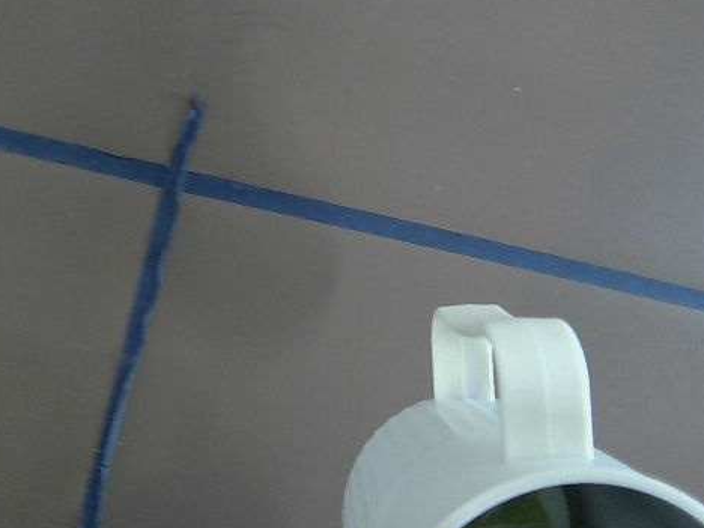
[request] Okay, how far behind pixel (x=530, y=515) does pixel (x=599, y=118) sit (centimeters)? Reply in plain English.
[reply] Depth difference is 12.8 centimetres.
